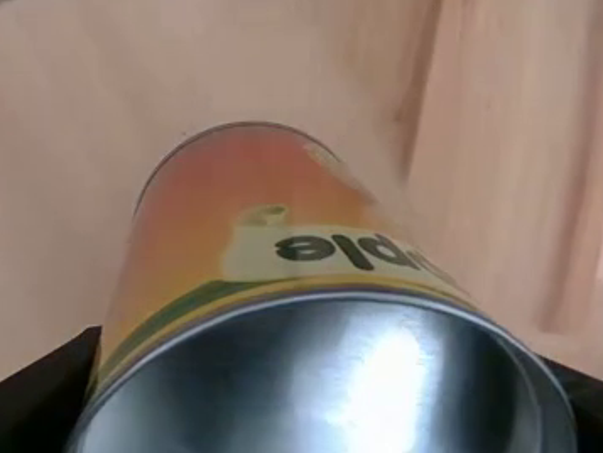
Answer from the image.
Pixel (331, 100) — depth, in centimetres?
about 18.4 cm
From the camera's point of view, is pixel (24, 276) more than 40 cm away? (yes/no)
no
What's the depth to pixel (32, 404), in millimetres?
about 67 mm
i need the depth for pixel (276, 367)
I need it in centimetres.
about 7.3 cm
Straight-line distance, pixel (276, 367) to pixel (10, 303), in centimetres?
about 11.9 cm
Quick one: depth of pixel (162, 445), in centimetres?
about 7.1 cm
